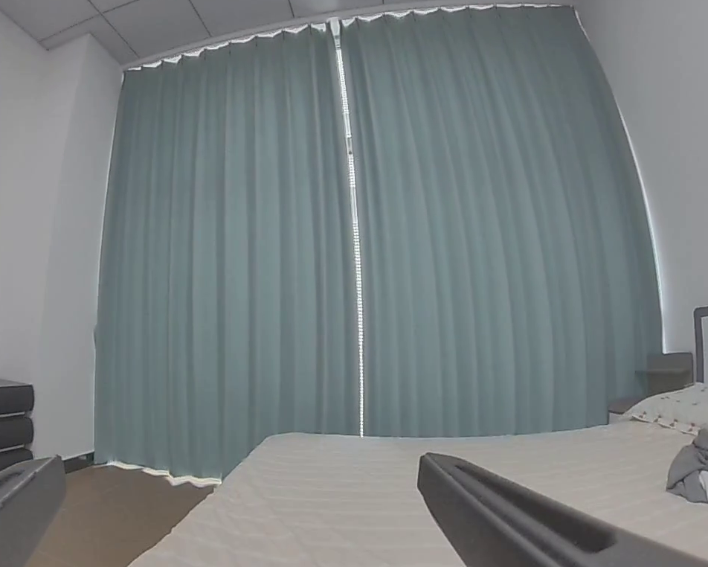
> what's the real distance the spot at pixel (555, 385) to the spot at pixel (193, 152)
About 8.1 feet
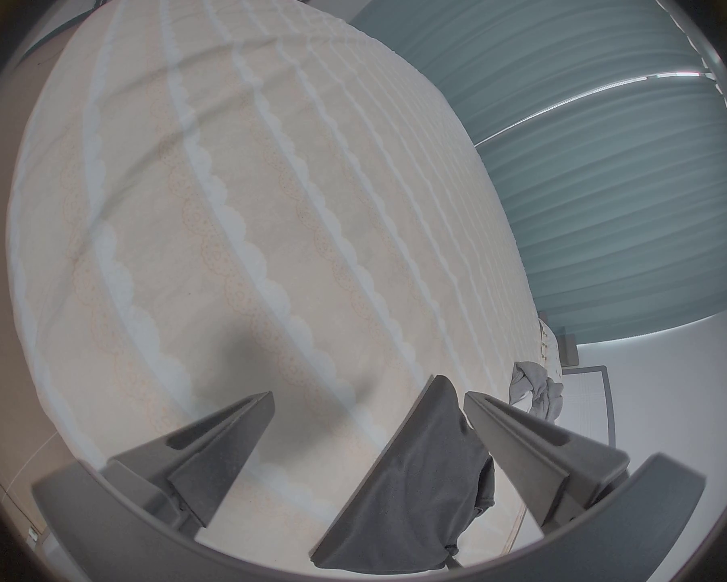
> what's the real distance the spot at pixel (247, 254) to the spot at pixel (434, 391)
About 0.7 feet
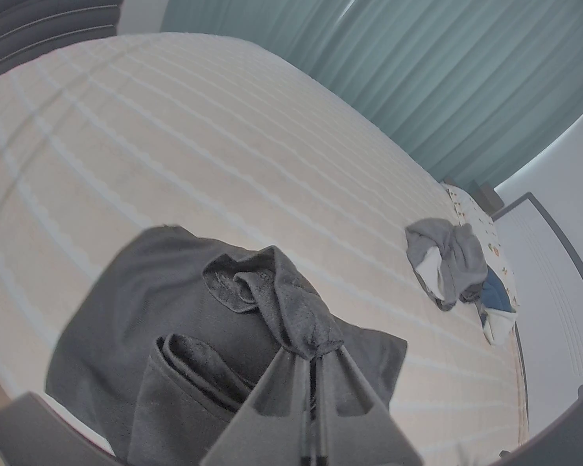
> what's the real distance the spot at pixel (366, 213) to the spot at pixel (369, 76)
About 4.1 feet
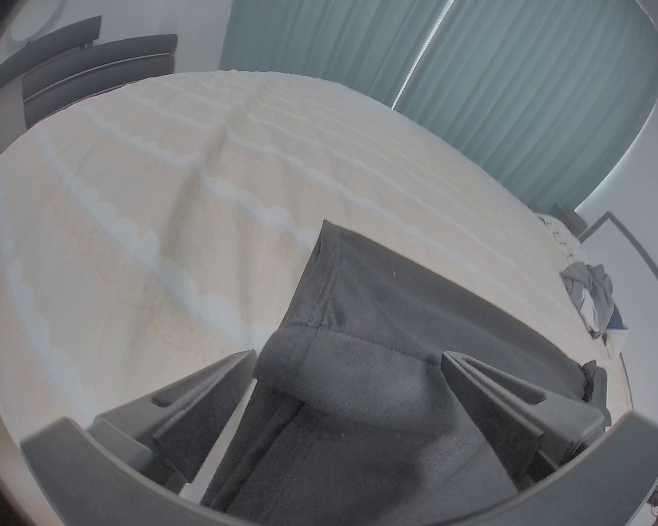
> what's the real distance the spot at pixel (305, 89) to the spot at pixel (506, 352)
About 2.3 feet
